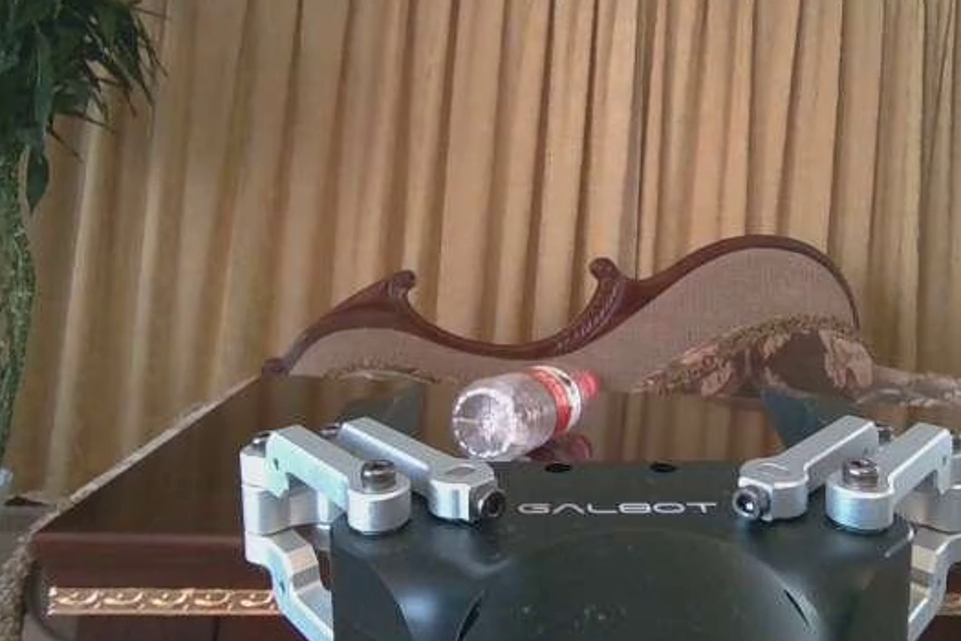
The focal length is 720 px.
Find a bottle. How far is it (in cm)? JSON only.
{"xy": [507, 414], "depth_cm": 51.6}
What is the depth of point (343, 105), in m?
2.471
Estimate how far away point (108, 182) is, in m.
2.327
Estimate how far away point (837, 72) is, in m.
2.815
